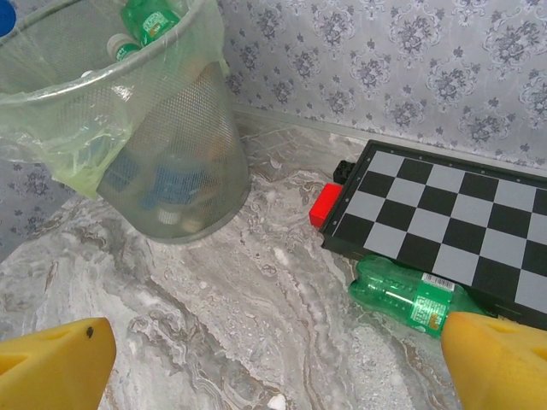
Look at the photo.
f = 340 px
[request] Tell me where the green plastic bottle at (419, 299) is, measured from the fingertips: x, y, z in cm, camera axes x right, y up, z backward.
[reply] (14.4, -5.9, -24.0)
